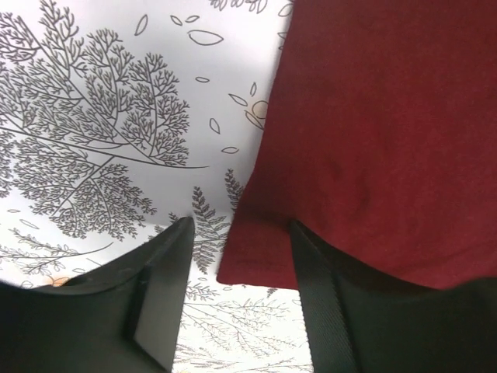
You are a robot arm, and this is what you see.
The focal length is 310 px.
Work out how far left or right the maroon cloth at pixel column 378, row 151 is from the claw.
57 millimetres right.
